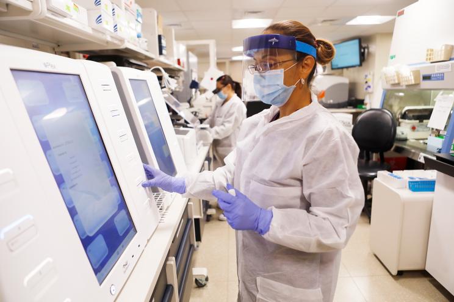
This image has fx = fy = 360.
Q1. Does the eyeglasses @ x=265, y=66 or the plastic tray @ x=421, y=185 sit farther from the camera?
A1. the plastic tray

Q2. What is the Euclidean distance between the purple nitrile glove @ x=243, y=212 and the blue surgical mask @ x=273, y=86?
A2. 0.424 metres

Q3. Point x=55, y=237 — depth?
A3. 0.742 metres

